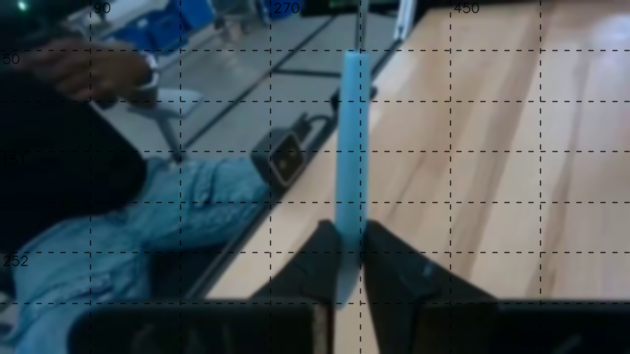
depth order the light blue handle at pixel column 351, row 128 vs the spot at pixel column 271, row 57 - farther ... The spot at pixel column 271, row 57
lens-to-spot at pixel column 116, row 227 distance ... 569 millimeters
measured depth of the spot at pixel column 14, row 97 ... 454 millimeters
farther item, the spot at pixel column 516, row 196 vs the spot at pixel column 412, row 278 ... The spot at pixel column 516, row 196
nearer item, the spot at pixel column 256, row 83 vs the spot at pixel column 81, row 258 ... The spot at pixel column 81, row 258
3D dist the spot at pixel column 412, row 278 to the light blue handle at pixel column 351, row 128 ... 47 millimeters
